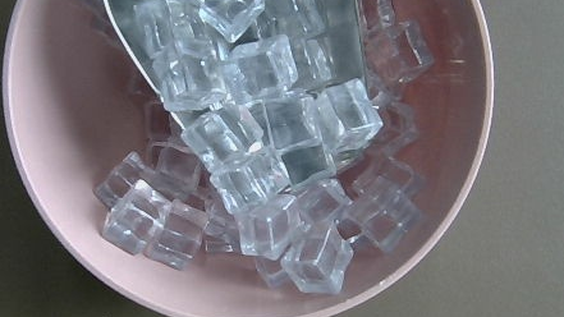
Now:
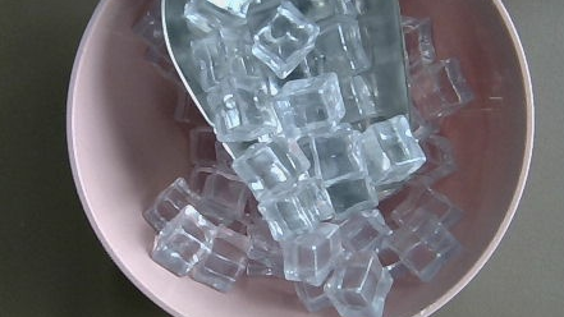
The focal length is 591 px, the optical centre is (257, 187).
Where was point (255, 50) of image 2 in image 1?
[201, 13]
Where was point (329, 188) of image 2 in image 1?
[283, 157]
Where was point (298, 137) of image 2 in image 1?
[250, 104]
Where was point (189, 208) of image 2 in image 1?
[141, 183]
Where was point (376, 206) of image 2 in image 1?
[334, 175]
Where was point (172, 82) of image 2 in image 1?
[121, 51]
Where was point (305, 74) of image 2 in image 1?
[255, 38]
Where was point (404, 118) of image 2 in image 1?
[360, 82]
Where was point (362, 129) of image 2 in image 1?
[316, 95]
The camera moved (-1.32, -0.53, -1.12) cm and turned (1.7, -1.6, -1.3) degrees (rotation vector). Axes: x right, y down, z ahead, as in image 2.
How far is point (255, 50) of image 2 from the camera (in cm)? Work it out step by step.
In image 1: (201, 13)
Lens distortion: small
Without the rotation = (201, 13) rotated by (-1.7, 1.6, 1.3) degrees = (222, 31)
Parallax in x = 222 - 255 = -33 px
Pixels from centre = 222 - 257 = -35 px
Depth = (focal length · move right - pixels from centre · move ahead) / parallax = (591 · (-1.32) - (-35) · (-1.12)) / (-33) = (-780.12 - 39.2) / (-33) = -819.32 / (-33) = 24.8 cm
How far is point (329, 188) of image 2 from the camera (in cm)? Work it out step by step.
In image 1: (283, 157)
Lens distortion: small
Without the rotation = (283, 157) rotated by (-1.7, 1.6, 1.3) degrees = (300, 175)
Parallax in x = 300 - 329 = -29 px
Pixels from centre = 300 - 257 = 43 px
Depth = (focal length · move right - pixels from centre · move ahead) / parallax = (591 · (-1.32) - 43 · (-1.12)) / (-29) = (-780.12 - (-48.16)) / (-29) = -731.96 / (-29) = 25.2 cm
